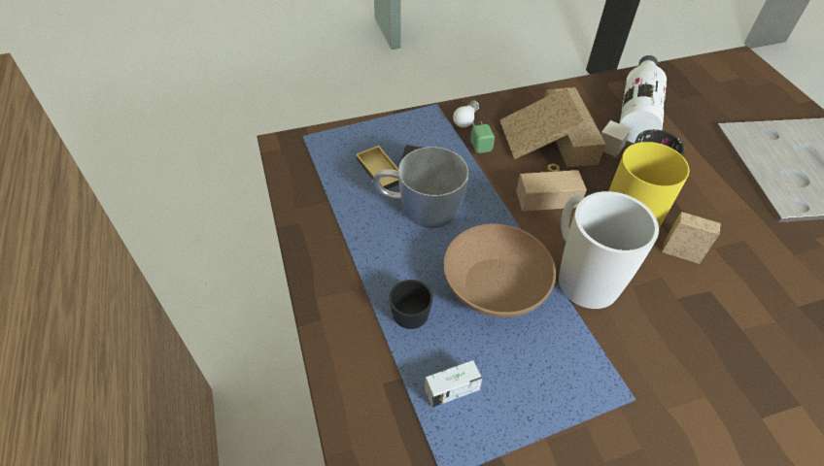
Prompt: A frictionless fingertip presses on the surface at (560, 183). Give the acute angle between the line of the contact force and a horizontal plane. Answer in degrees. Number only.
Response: 90

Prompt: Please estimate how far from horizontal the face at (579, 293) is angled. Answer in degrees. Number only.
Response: 85

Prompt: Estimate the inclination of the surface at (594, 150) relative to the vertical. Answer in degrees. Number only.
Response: 0

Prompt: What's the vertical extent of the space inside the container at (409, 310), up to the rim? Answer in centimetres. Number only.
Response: 2.9

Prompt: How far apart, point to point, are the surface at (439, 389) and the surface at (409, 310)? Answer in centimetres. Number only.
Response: 11.8

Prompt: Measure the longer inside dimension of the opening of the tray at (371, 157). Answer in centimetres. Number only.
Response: 7.4

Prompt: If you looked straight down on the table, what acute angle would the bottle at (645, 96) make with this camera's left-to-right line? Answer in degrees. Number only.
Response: 71

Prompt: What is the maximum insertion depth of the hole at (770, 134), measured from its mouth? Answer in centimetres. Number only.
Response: 0.5

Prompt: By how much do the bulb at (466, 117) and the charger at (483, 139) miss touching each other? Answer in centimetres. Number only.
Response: 0.9

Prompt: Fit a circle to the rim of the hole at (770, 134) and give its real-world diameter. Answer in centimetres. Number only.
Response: 2.7

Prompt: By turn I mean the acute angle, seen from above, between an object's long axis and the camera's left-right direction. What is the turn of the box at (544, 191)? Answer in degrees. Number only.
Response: 6

